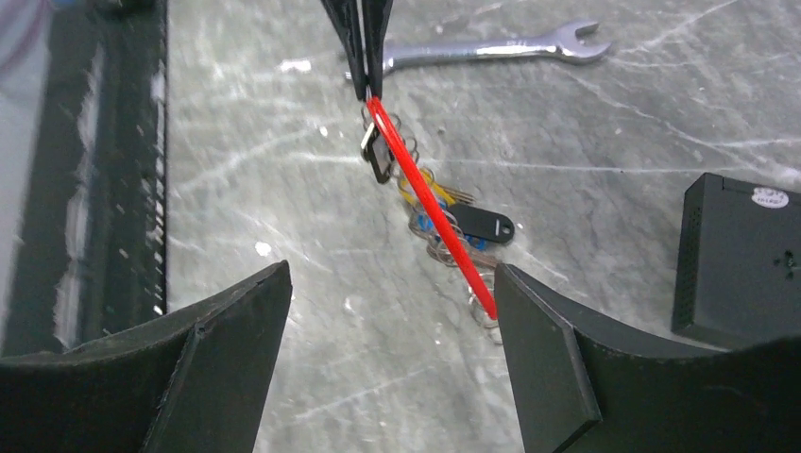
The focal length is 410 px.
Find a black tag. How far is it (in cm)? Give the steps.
Location: (482, 224)
Edge pixels: (454, 216), (514, 232)
Apparent size = sqrt((514 - 454)**2 + (232 - 216)**2) = 62 px
True size ~ 4.1 cm
Distance from the camera = focal length * true size / apparent size = 410 * 4.1 / 62 = 27.1 cm
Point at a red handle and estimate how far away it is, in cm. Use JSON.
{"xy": [382, 120], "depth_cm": 18.1}
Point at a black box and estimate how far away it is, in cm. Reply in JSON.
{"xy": [738, 269], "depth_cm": 22.7}
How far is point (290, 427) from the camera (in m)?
0.243
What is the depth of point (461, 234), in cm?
27.7
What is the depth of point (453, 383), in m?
0.243
